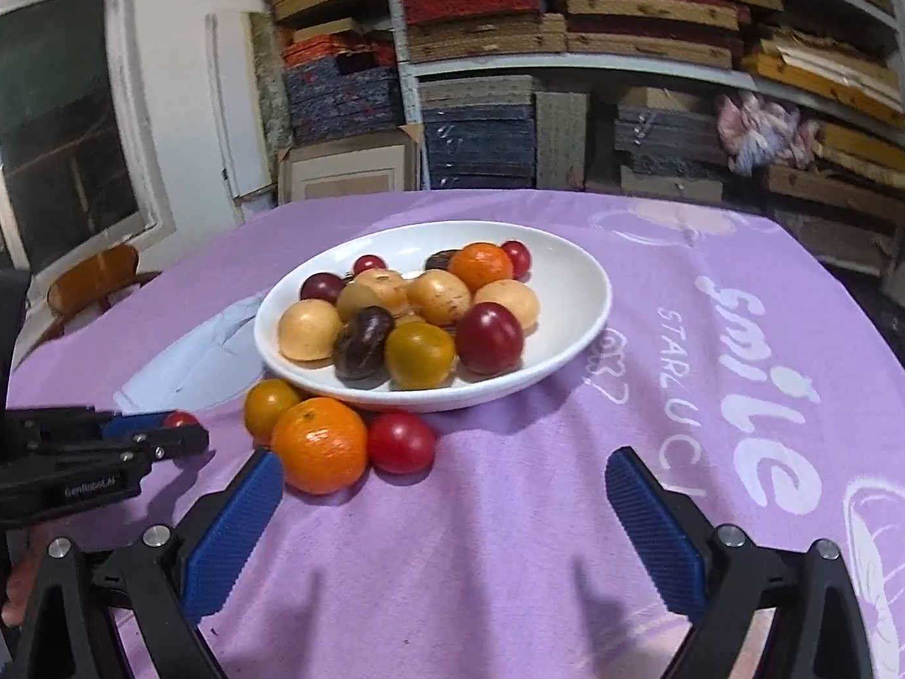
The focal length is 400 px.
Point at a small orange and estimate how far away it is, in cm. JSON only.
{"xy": [318, 440], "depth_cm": 16.7}
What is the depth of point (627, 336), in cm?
25.8
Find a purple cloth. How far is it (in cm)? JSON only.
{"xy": [476, 610], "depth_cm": 12.7}
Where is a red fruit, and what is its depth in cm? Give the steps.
Location: (490, 340)
Edges: (455, 338), (523, 338)
Size in pixels = 523 - 455 = 68 px
Real size ≈ 3.8 cm
Depth = focal length · real size / size in pixels = 400 · 3.8 / 68 = 22.4 cm
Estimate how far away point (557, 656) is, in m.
0.11
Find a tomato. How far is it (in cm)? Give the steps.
Location: (401, 442)
Edges: (368, 443), (434, 443)
Size in pixels = 434 - 368 = 66 px
Real size ≈ 3.2 cm
Depth = focal length · real size / size in pixels = 400 · 3.2 / 66 = 19.4 cm
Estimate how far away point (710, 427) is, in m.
0.18
